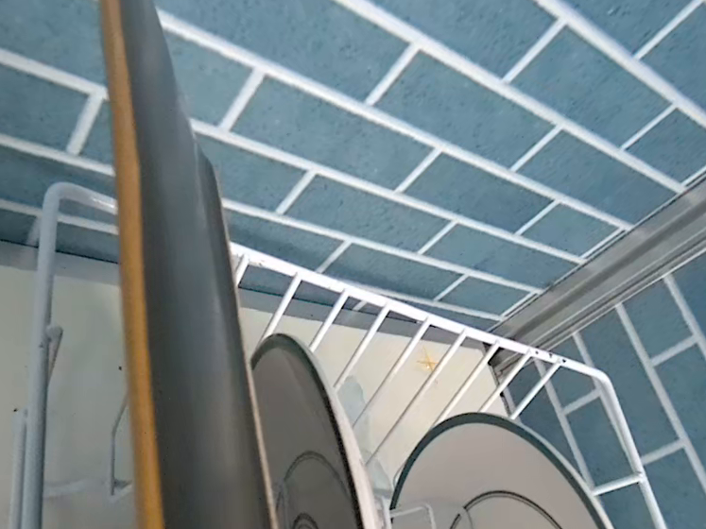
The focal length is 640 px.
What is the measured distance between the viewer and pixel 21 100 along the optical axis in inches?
11.13

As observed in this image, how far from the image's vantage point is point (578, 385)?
1.916ft

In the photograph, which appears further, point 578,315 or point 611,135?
point 578,315

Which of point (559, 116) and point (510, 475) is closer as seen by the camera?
point (510, 475)

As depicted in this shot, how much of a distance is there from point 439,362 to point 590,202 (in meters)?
0.150

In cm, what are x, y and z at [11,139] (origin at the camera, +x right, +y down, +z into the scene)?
(-16.0, -5.4, 29.5)

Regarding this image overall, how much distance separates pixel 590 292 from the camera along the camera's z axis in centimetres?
56.5

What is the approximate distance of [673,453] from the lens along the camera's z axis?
515 millimetres

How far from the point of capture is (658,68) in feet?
1.335

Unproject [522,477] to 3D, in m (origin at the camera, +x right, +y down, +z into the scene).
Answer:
(0.067, 0.081, 0.255)

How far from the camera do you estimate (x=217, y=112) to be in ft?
1.064

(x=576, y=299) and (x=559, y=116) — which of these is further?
(x=576, y=299)

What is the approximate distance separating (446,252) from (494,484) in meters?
0.239

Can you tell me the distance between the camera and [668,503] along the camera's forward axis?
1.669ft

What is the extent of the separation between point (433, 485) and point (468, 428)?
40 millimetres

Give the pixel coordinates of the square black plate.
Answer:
[190,485]

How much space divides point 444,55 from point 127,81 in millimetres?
275

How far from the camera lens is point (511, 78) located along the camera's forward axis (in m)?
0.374
